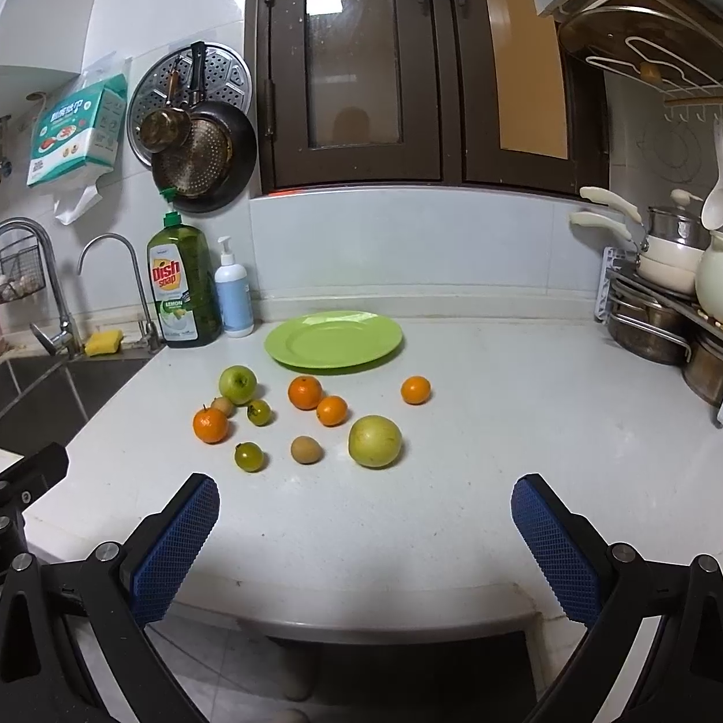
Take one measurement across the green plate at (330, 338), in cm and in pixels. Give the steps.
True size ≈ 22.1 cm
Opposite edges: (264, 344), (402, 335)
Size in the image = sqrt((402 - 264)^2 + (344 - 335)^2) = 138 px
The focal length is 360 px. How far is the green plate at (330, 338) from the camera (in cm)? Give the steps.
Distance = focal length * true size / size in the image = 360 * 22.1 / 138 = 57.7 cm
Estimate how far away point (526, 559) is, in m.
0.23
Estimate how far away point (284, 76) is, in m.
0.52
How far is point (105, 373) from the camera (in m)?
0.64
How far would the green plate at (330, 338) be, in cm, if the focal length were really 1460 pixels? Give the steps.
Distance = focal length * true size / size in the image = 1460 * 22.1 / 138 = 233.8 cm
